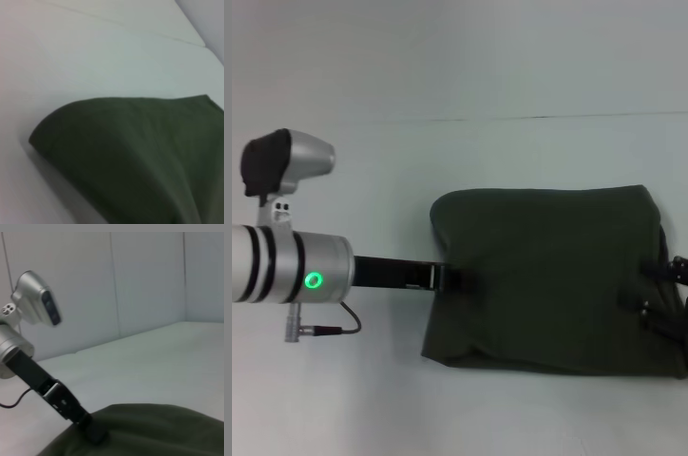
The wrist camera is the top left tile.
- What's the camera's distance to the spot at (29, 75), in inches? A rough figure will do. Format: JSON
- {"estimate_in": 10}
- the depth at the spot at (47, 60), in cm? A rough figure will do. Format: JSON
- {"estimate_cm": 29}
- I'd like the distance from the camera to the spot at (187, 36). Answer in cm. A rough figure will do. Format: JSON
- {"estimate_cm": 68}
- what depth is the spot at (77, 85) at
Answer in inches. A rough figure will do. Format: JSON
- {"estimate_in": 12}
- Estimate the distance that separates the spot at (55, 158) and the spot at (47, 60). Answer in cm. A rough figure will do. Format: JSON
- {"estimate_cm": 11}
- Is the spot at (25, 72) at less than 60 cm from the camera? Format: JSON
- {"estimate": true}
